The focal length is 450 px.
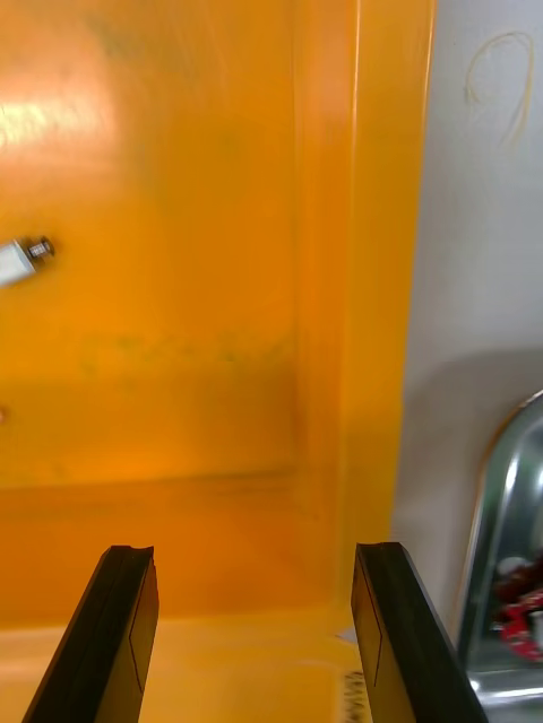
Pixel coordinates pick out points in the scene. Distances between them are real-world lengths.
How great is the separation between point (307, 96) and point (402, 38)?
0.202ft

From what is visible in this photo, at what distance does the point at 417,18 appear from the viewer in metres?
0.08

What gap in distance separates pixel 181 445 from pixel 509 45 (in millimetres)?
188

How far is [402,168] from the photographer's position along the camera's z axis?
0.09 metres

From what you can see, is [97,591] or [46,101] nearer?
[97,591]

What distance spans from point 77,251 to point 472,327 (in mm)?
155

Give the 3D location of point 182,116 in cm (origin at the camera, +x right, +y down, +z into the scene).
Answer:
(-2.5, -7.6, 14.3)

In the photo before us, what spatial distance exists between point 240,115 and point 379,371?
95 millimetres

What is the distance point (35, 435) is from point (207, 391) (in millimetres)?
78

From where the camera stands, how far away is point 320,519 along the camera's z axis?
0.531 ft

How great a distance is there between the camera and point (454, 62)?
141 millimetres

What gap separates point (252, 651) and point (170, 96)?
18.8 centimetres

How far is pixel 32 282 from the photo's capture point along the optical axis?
163 millimetres

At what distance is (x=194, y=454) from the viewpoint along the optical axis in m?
0.20

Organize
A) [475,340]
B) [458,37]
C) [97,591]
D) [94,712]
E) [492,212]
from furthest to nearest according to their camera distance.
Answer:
[475,340] → [492,212] → [458,37] → [97,591] → [94,712]

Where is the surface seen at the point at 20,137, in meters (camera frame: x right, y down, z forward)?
(-0.078, -0.070, 0.143)

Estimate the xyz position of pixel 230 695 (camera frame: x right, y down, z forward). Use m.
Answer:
(-0.012, 0.130, 0.166)

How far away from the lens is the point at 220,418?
19.1 cm

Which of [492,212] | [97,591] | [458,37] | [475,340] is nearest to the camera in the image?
[97,591]

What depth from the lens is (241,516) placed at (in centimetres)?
18.5

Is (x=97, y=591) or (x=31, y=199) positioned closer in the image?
(x=97, y=591)

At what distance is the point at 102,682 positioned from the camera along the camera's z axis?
6.8cm

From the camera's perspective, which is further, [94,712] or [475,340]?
[475,340]
